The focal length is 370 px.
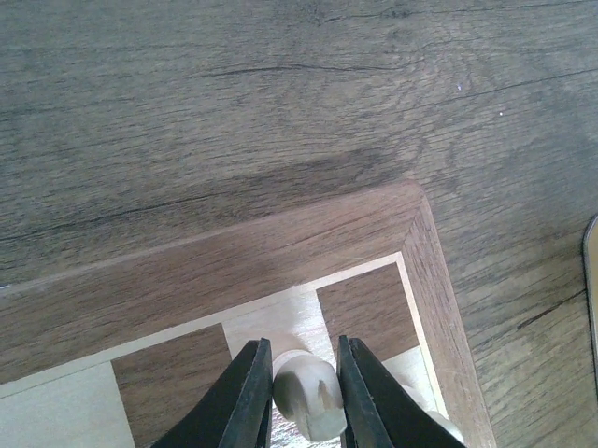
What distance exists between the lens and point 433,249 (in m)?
0.13

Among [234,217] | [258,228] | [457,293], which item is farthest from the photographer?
[457,293]

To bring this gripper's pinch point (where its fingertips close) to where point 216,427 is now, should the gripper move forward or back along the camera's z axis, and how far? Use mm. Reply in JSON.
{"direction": "back", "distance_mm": 41}

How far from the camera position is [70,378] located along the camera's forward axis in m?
0.10

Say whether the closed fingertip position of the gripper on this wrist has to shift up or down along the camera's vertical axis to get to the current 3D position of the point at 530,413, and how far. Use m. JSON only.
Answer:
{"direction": "down", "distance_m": 0.053}

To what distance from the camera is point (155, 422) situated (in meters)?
0.10

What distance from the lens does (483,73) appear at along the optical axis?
179 millimetres

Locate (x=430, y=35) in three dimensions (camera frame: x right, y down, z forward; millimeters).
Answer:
(60, -90, 171)

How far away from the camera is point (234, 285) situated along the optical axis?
0.360 ft

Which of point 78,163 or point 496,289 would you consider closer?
point 78,163

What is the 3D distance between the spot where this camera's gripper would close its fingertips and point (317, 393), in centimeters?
1.5

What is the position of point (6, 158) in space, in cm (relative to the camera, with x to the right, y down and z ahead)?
(-9.5, -2.2, 11.5)

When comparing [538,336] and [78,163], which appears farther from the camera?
[538,336]

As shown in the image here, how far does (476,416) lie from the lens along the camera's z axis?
13.1 cm

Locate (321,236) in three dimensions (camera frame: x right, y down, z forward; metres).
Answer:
(0.006, 0.003, 0.119)

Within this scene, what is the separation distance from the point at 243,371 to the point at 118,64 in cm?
11.6

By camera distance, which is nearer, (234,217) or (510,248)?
(234,217)

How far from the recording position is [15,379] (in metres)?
0.09

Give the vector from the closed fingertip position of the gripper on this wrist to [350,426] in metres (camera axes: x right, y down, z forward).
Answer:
(0.010, 0.009, -0.016)

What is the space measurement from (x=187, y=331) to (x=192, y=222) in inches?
1.65

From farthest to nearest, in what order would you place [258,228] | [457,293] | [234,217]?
[457,293] → [234,217] → [258,228]

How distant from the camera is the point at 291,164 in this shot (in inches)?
5.70

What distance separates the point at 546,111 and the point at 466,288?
0.11m

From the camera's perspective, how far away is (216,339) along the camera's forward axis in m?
0.11

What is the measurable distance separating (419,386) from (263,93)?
12.2cm

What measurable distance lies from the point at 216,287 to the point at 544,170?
0.575 feet

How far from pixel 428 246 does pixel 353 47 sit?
92 mm
